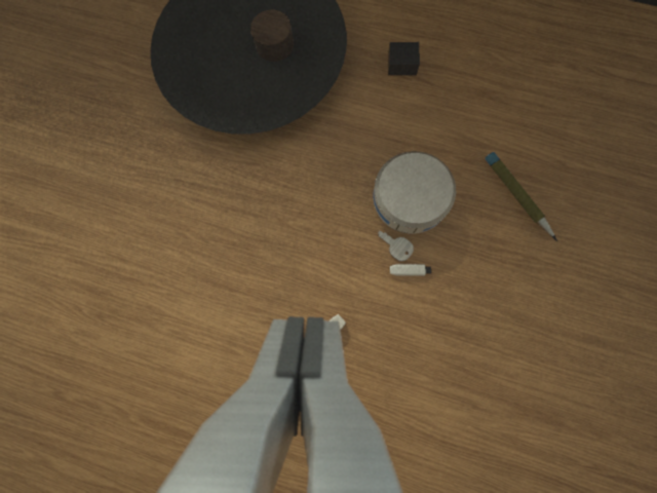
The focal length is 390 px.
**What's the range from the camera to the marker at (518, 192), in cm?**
That's 42 centimeters.

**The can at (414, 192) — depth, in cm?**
Around 40 centimeters.

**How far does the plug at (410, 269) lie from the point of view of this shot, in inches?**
Close to 16 inches.

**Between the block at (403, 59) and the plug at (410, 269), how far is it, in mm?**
Best guess: 245 millimeters.

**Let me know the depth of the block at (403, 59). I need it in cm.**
Depth: 45 centimeters.

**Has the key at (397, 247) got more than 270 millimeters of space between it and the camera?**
Yes.

